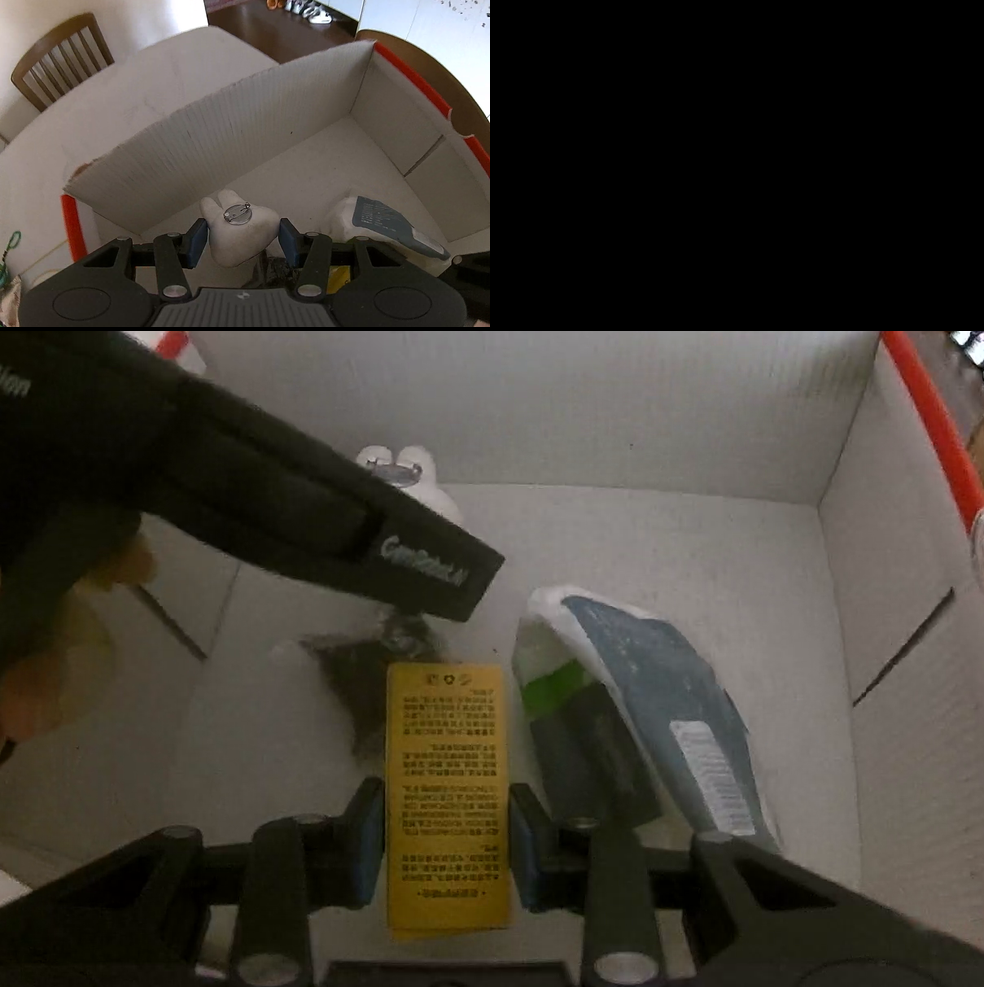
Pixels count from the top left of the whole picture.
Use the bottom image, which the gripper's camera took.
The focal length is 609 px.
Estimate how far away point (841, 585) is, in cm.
20.7
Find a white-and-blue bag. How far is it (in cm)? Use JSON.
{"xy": [633, 718], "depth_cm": 13.7}
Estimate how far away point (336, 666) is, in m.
0.236
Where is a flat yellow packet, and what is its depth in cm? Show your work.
Position in the image: (448, 791)
Edge pixels: (447, 663), (447, 935)
Size in the image = 935 - 663 = 272 px
Real size: about 6.4 cm
Depth = focal length * real size / size in the image = 609 * 6.4 / 272 = 14.3 cm
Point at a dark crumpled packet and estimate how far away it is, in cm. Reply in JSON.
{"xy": [365, 677], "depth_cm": 23.1}
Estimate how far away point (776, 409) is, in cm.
19.9
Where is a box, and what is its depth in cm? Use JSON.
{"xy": [544, 376], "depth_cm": 21.4}
